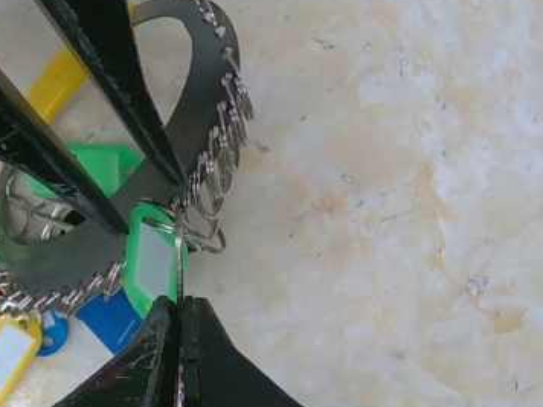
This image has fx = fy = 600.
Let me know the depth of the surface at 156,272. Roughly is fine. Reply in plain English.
Roughly 17 cm from the viewpoint.

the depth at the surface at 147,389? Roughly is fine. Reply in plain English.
The depth is 9 cm.

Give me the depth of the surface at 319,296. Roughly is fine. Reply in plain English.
It's about 28 cm away.

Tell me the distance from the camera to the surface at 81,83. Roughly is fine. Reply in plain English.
Its depth is about 24 cm.

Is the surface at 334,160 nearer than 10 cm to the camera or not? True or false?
False.

